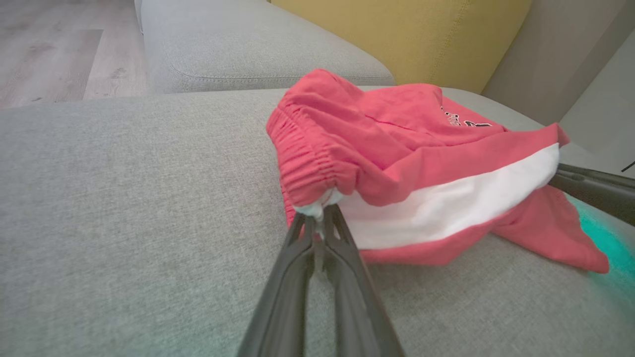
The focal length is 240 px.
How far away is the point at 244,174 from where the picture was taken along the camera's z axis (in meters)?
0.165

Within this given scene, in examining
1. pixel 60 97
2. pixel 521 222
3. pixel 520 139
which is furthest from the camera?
pixel 60 97

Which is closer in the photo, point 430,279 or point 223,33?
point 430,279

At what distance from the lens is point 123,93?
94.5cm

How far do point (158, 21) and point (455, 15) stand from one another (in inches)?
29.16

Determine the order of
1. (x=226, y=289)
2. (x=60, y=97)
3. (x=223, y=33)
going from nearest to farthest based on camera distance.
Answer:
1. (x=226, y=289)
2. (x=223, y=33)
3. (x=60, y=97)

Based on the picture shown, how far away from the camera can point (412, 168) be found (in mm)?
131

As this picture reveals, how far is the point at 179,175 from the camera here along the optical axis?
0.154 meters

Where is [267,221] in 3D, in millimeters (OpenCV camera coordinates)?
(-29, 18, 140)

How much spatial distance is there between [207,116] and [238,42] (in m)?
0.362

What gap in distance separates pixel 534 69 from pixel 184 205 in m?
0.904

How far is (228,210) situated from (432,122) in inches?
6.96

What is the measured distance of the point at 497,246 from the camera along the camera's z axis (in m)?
0.163

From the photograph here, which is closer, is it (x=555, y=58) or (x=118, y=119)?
(x=118, y=119)

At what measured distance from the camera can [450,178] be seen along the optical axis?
0.147m

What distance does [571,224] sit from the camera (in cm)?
18.1

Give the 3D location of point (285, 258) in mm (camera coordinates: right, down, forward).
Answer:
(-10, 21, 73)

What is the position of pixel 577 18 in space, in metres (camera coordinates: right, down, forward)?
(0.632, -0.418, 0.540)

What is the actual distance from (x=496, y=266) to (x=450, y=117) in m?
0.159

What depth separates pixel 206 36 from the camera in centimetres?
49.4

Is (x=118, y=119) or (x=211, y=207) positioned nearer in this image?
(x=211, y=207)

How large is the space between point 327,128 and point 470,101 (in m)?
0.446

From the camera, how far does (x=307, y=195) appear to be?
0.089 m
